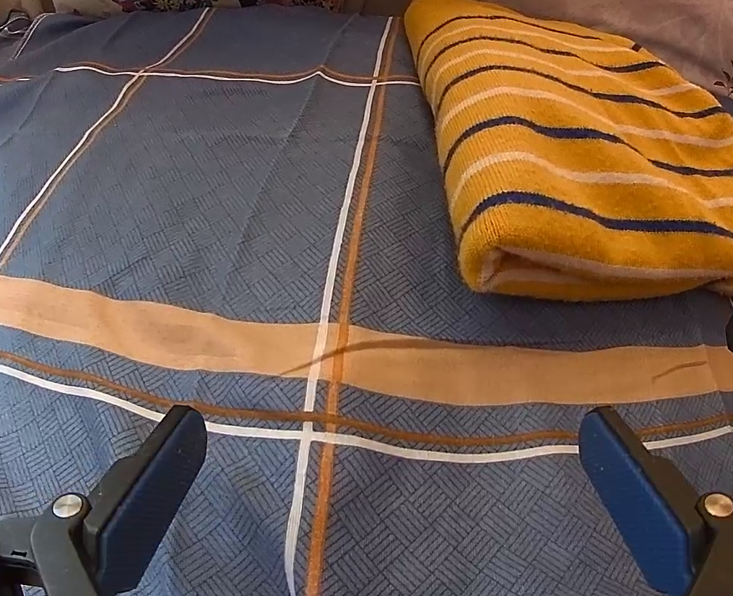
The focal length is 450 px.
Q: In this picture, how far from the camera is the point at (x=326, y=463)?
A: about 12.7 centimeters
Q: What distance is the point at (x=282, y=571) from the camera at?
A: about 10.8 centimeters
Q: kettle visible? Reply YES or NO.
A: NO
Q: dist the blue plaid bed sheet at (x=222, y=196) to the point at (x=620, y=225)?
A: about 18.0 centimeters
